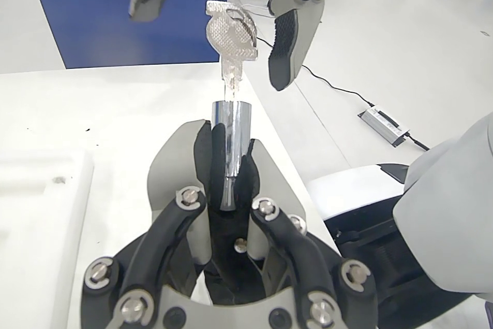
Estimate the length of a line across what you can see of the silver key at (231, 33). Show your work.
Physical size ≈ 4.4 cm
Opposite edges: (230, 2), (233, 90)
Apparent size = √((233 − 230)² + (90 − 2)²) = 88 px
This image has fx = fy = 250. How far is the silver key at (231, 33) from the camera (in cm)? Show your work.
Depth = focal length × physical size ÷ apparent size = 250 × 4.4 ÷ 88 = 12.5 cm
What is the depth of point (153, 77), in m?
0.566
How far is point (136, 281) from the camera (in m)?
0.065
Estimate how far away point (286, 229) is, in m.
0.081
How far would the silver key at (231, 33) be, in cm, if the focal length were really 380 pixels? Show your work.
Depth = focal length × physical size ÷ apparent size = 380 × 4.4 ÷ 88 = 19.0 cm
